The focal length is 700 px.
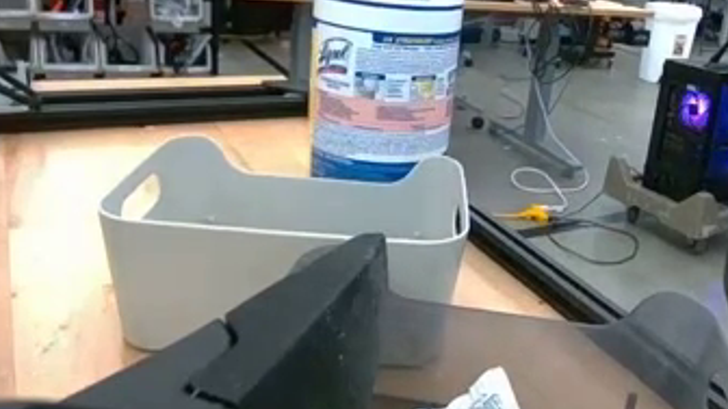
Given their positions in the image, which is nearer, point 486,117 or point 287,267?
point 287,267

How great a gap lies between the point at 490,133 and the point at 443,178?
3.22 metres

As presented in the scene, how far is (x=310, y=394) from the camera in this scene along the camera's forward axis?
0.260 ft

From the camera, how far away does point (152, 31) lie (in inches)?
94.21

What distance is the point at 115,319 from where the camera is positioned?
0.45 metres

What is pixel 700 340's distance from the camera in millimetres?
350

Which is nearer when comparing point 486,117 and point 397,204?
point 397,204

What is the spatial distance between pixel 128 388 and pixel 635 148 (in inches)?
151.53

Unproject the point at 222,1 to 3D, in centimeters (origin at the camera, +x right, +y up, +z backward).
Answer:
(-47.6, 70.1, -246.6)

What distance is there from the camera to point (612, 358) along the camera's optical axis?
38.2 centimetres

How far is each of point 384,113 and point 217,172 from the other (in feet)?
0.42

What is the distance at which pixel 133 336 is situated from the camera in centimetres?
43.1

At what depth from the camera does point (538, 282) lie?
20.35 inches

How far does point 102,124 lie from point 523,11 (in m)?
2.58

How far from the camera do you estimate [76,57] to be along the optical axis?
2.36 metres

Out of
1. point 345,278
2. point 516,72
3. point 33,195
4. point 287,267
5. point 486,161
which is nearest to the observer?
point 345,278

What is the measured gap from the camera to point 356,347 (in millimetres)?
94

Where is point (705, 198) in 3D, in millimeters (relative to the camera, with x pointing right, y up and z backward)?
(1314, 18, -2551)

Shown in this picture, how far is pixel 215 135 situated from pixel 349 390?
71.8cm

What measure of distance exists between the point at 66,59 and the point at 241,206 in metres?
2.05

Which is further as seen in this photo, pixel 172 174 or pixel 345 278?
pixel 172 174

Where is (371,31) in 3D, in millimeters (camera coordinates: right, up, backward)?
(6, 119, -481)

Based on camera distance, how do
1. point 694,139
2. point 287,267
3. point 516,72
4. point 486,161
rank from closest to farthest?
point 287,267
point 694,139
point 486,161
point 516,72
